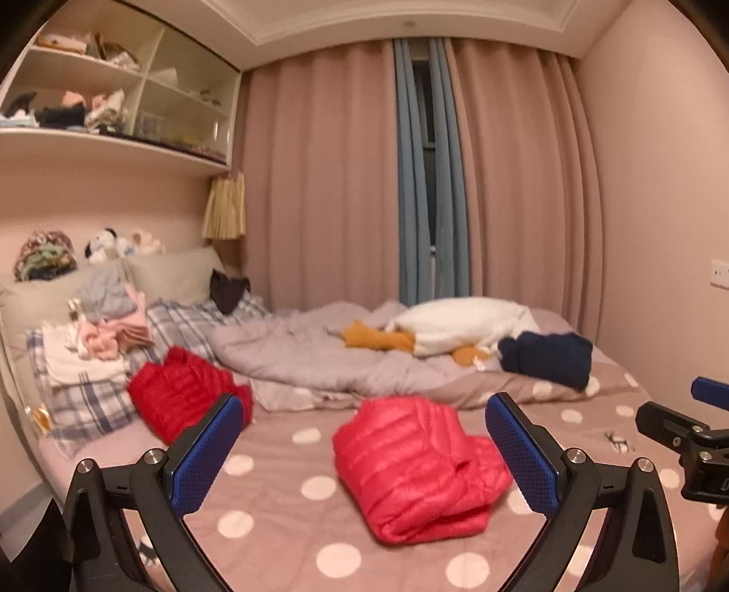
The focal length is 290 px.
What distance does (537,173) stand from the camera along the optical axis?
1266 millimetres

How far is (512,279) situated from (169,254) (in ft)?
6.092

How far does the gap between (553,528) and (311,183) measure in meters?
1.788

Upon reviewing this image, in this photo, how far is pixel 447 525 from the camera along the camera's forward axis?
0.277 meters

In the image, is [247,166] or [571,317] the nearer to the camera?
[571,317]

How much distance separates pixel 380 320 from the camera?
1.125 metres

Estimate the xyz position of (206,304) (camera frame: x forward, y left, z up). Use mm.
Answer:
(1308, 792, -36)

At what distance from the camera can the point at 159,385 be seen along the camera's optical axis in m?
0.580

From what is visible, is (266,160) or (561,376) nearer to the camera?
(561,376)

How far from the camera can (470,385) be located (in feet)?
2.186

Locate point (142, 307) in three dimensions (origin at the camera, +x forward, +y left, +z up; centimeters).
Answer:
(86.2, 83.7, -3.0)

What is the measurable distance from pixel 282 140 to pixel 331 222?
66.8 cm

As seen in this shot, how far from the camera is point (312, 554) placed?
274mm

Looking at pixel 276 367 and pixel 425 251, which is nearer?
pixel 276 367

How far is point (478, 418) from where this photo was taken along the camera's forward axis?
608 millimetres

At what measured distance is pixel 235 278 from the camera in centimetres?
152.9

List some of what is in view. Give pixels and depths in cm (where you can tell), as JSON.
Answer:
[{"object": "darker red puffer jacket", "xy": [186, 398]}, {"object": "pink-red puffer jacket", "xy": [415, 468], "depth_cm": 31.5}, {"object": "polka-dot bed cover", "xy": [284, 515], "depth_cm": 35.0}]

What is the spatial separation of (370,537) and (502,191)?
1.542 metres
